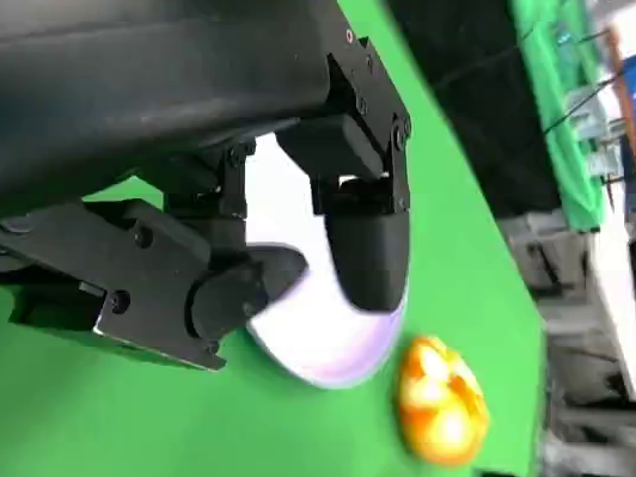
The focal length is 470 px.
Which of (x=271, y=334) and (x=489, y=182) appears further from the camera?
(x=489, y=182)

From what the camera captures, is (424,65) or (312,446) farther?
(424,65)

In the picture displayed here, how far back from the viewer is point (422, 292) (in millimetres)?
458

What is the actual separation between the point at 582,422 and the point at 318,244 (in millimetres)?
3397

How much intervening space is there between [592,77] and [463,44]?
57.1 cm

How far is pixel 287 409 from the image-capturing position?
0.290 meters

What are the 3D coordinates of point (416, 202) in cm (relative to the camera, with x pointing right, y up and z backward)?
(10.2, 3.7, -48.6)

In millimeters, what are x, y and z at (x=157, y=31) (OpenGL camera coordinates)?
(-21, 28, -63)

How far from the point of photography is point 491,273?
623mm

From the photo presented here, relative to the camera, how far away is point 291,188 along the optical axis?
32.9cm

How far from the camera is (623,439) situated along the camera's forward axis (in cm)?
264.8

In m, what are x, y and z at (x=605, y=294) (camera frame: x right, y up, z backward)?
(0.730, -0.144, -1.160)

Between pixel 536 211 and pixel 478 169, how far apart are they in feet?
0.512

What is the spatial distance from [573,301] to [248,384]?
1.455 meters

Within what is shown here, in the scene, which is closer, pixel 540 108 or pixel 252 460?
pixel 252 460

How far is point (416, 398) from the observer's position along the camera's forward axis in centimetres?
37.5

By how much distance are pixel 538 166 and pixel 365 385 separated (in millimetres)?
751

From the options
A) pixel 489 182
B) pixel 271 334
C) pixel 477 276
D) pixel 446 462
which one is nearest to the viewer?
pixel 271 334

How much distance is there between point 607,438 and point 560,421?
388 millimetres

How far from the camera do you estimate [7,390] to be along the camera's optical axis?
7.13 inches

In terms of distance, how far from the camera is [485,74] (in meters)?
0.848

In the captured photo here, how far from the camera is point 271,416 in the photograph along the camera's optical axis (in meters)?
0.279

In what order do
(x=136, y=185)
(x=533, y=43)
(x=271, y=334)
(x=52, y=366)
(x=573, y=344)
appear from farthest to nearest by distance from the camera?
1. (x=573, y=344)
2. (x=533, y=43)
3. (x=271, y=334)
4. (x=136, y=185)
5. (x=52, y=366)
